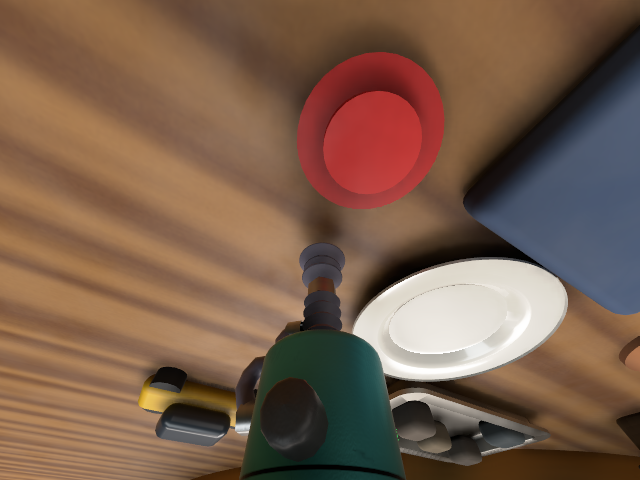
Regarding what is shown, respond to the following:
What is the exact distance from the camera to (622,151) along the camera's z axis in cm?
8.3

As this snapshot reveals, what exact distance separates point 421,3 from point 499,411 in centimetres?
36.9

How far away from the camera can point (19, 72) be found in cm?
8.9

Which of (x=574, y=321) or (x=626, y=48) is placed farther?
(x=574, y=321)

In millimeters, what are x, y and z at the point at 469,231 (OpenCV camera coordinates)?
(84, -5, 129)

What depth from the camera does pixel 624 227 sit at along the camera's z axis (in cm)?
10.1

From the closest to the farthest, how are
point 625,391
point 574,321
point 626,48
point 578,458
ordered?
point 626,48
point 574,321
point 625,391
point 578,458

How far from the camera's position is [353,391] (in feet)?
0.183

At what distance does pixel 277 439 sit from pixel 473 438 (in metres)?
0.424

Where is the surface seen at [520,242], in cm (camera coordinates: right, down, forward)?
(9.4, 0.1, 10.8)

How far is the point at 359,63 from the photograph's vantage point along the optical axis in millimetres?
80

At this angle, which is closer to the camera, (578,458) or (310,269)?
(310,269)

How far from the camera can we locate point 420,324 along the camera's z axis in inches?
6.68

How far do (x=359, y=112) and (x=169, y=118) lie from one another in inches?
3.16

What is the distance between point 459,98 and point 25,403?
51.5 cm

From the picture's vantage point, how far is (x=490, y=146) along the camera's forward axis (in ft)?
0.337

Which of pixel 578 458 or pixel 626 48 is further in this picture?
pixel 578 458

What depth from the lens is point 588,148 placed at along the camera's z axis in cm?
8.2

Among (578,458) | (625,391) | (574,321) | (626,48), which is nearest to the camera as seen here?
(626,48)

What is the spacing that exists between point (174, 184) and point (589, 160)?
175mm

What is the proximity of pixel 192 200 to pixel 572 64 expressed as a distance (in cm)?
17.1

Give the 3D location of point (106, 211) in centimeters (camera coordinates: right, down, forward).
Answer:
(-11.6, -1.5, 12.4)

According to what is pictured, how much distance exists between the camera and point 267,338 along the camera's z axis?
0.626 ft
